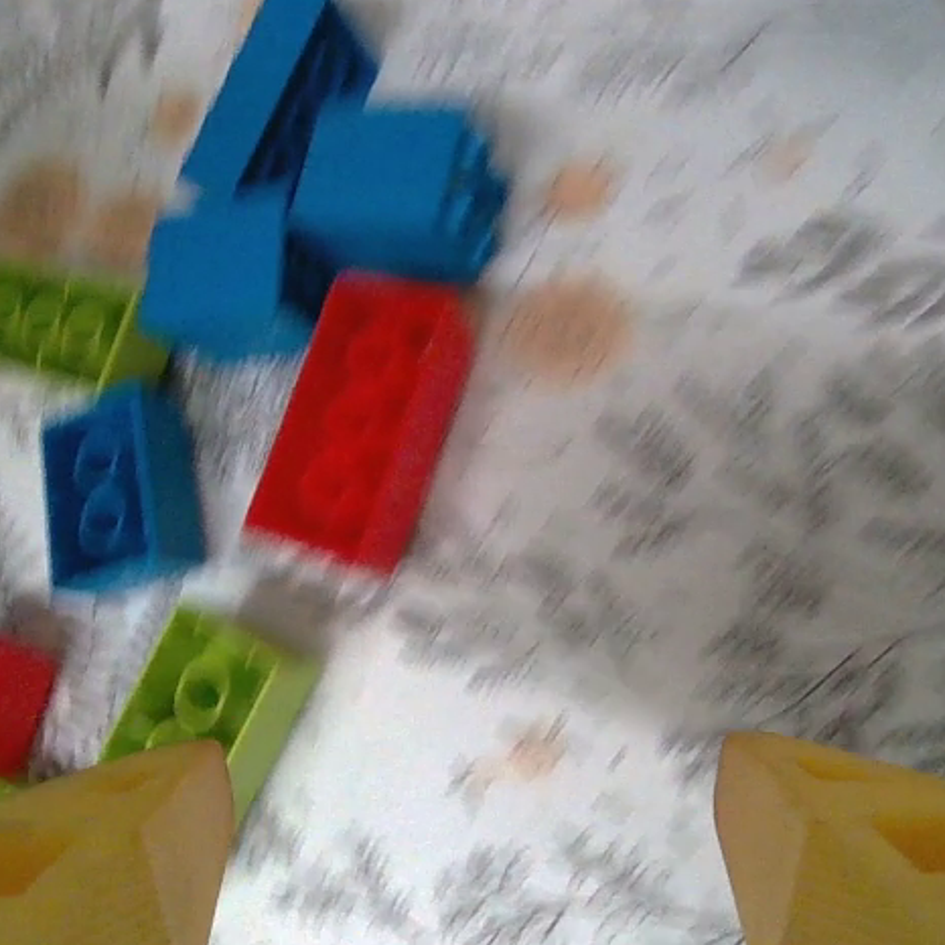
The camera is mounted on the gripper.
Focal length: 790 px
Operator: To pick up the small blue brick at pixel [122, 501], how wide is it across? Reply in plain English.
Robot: The width of the small blue brick at pixel [122, 501] is 3.7cm.
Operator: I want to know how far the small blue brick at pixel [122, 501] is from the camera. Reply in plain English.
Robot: From where the picture was taken, the small blue brick at pixel [122, 501] is about 19.7cm away.
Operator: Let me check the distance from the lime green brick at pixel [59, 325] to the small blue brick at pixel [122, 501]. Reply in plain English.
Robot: Between the lime green brick at pixel [59, 325] and the small blue brick at pixel [122, 501], the distance is 5.9cm.
